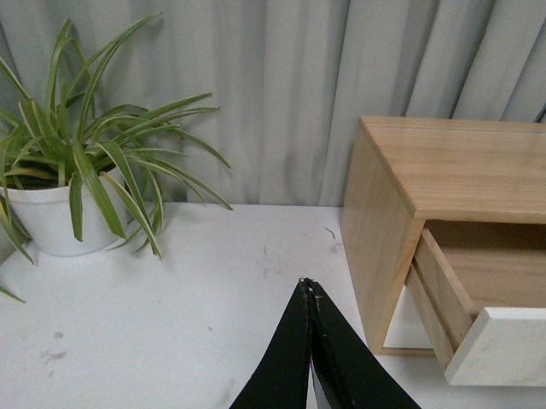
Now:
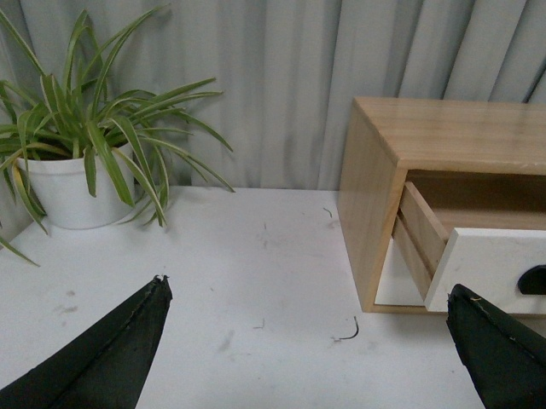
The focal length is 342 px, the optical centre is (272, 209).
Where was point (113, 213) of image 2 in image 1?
[103, 238]
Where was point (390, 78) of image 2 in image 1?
[397, 94]
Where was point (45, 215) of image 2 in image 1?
[31, 239]
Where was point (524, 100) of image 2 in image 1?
[536, 119]
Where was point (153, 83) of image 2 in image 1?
[145, 97]
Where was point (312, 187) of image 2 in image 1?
[313, 204]
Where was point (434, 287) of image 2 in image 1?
[458, 363]
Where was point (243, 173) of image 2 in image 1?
[241, 189]
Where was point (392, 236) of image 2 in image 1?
[405, 284]
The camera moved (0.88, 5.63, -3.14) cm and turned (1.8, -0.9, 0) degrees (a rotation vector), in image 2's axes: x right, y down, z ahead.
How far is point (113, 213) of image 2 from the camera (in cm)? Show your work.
Same point in image 1: (103, 238)
Lens distortion: small
Corrected for the turn = (103, 238) rotated by (-1.8, 0.9, 0) degrees = (109, 249)
Parallax in y = 249 - 213 = 36 px
Pixels from centre = 249 - 209 = 40 px
Depth = (focal length * move down - pixels from centre * move ahead) / parallax = (342 * 5.63 - 40 * (-3.14)) / 36 = (1925.46 - (-125.6)) / 36 = 2051.06 / 36 = 57.0 cm
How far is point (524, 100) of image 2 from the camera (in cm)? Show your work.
Same point in image 1: (536, 119)
Lens distortion: small
Corrected for the turn = (536, 119) rotated by (-1.8, 0.9, 0) degrees = (543, 129)
Parallax in y = 129 - 100 = 29 px
Pixels from centre = 129 - 209 = -80 px
Depth = (focal length * move down - pixels from centre * move ahead) / parallax = (342 * 5.63 - (-80) * (-3.14)) / 29 = (1925.46 - 251.2) / 29 = 1674.26 / 29 = 57.7 cm
